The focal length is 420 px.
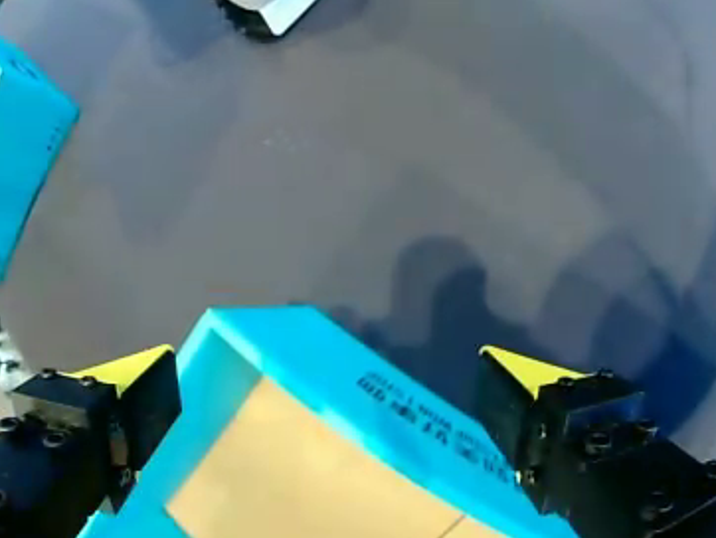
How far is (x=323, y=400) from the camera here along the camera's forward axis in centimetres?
19.7

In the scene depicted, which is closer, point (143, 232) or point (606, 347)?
point (606, 347)

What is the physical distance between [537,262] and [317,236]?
0.180 meters

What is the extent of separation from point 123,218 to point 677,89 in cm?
57.9

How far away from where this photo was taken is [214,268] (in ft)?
1.218

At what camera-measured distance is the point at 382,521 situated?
0.318 meters

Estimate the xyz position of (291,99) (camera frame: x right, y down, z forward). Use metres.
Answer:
(-0.061, -0.157, 0.363)

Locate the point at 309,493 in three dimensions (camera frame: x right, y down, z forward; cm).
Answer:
(-3.9, 20.3, 33.4)

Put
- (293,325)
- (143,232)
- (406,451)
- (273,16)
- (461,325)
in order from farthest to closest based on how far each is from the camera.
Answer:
1. (143,232)
2. (273,16)
3. (461,325)
4. (293,325)
5. (406,451)

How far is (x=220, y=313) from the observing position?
0.214 meters

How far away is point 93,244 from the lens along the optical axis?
0.413 metres

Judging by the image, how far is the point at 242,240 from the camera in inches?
14.40

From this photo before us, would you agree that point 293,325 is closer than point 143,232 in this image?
Yes

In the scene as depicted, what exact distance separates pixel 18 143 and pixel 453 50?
1.708ft

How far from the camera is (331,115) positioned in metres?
0.353

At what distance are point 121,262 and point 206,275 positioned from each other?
4.58 inches

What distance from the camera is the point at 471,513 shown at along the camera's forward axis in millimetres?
175

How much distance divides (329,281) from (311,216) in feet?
0.189

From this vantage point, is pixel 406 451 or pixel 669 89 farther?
pixel 669 89

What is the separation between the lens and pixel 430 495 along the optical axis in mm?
311

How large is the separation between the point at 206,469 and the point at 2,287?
42.5 centimetres

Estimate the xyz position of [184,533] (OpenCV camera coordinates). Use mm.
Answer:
(-175, 296, 360)

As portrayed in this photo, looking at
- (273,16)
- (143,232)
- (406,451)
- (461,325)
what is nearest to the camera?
(406,451)
